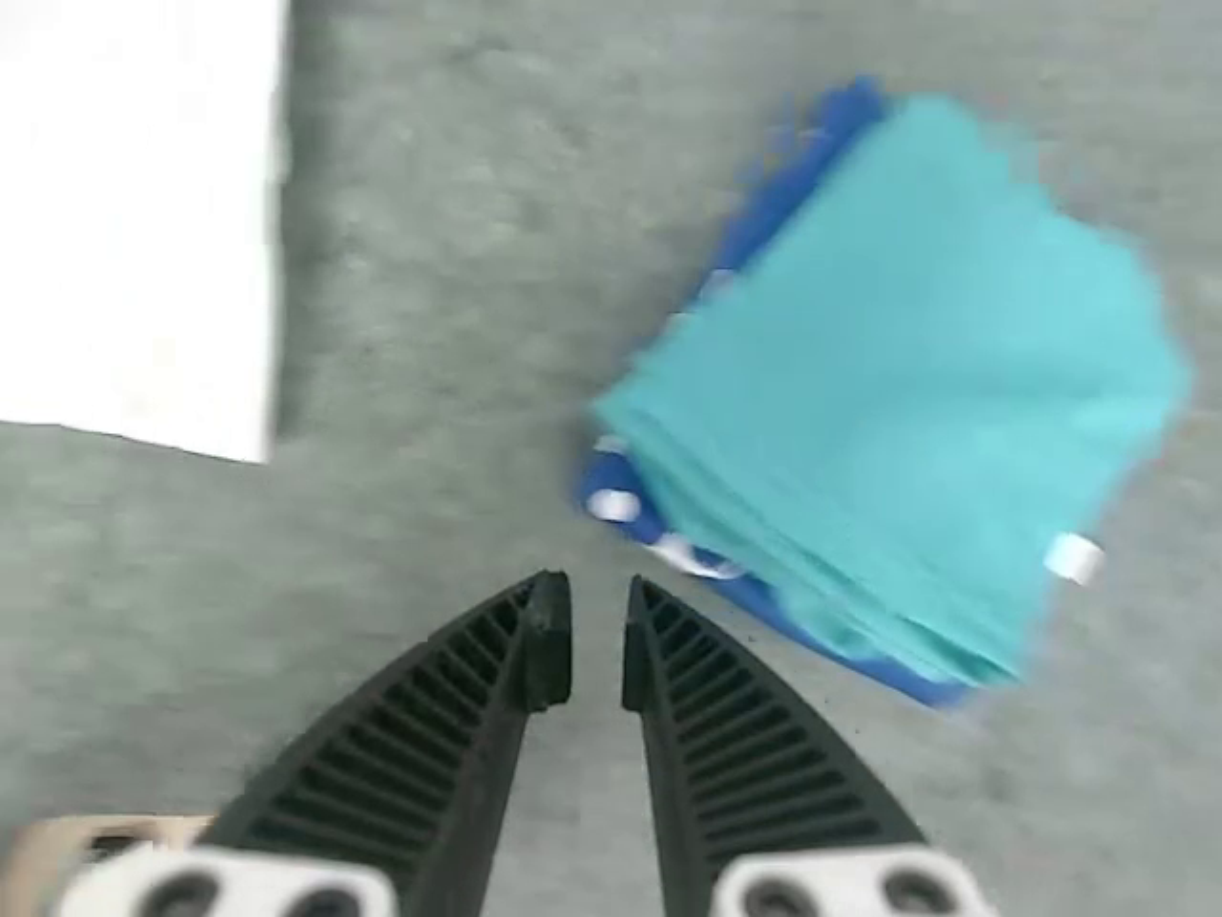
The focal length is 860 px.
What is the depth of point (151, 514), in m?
0.255
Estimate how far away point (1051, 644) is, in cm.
33.2
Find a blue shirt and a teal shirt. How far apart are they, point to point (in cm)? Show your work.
Blue shirt: pixel (812, 142), depth ≈ 28.5 cm
Teal shirt: pixel (917, 383), depth ≈ 26.8 cm
Offset across the image ≈ 8.5 cm
Depth offset = 28.5 − 26.8 = 1.7 cm
Straight-line distance = √(offset across the image² + depth offset²) = √(8.5² + 1.7²) = 8.7 cm
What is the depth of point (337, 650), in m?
0.269
